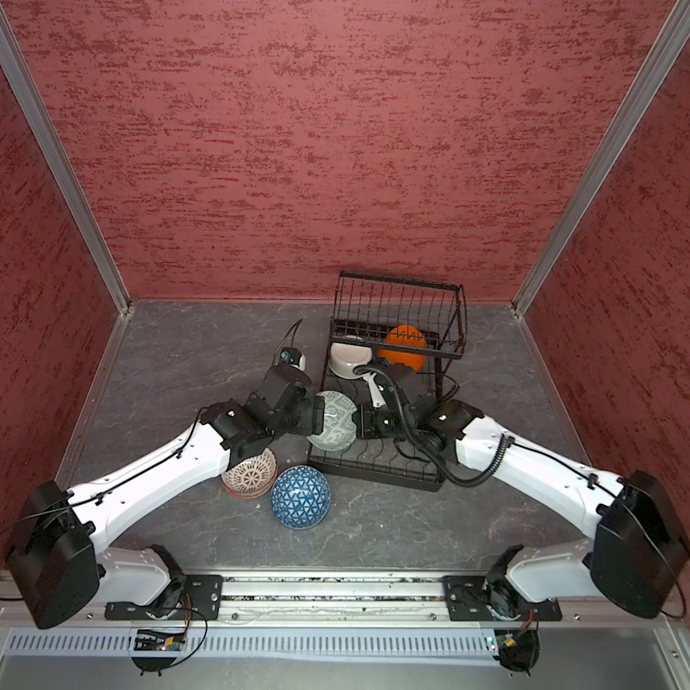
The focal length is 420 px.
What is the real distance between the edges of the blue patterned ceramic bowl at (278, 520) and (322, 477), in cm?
11.9
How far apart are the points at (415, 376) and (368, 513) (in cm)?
37.5
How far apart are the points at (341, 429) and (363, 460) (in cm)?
12.0
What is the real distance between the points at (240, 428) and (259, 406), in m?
0.057
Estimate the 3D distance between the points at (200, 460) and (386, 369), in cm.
33.2
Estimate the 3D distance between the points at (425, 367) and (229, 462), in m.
0.673
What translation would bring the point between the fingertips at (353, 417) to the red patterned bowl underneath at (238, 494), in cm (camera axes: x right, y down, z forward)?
-22.8, 14.4, -3.2
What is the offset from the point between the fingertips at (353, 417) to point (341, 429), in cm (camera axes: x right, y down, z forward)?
-2.4, 2.8, 1.8
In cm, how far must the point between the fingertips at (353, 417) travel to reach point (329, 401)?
6.0
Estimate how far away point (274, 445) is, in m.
0.949
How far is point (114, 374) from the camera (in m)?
1.081
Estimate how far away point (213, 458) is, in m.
0.521
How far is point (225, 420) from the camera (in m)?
0.562
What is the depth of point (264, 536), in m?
0.824
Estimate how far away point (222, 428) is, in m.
0.553
